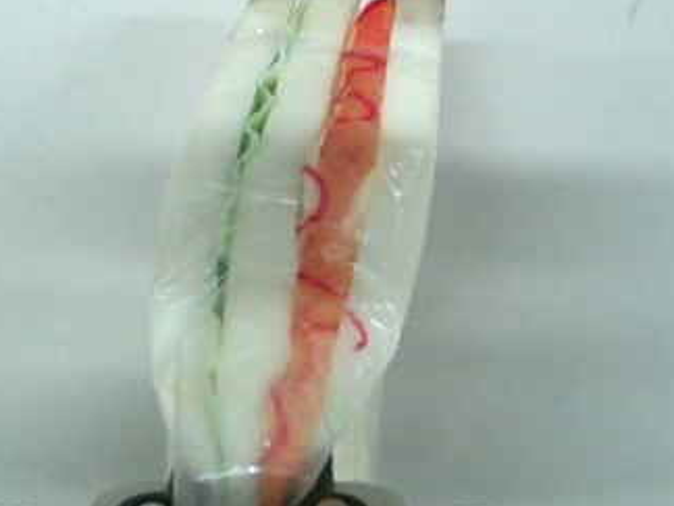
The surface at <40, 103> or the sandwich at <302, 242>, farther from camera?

the surface at <40, 103>

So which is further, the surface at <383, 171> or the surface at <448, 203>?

the surface at <448, 203>

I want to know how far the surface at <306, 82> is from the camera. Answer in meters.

0.150 m

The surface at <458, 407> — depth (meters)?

0.269 m

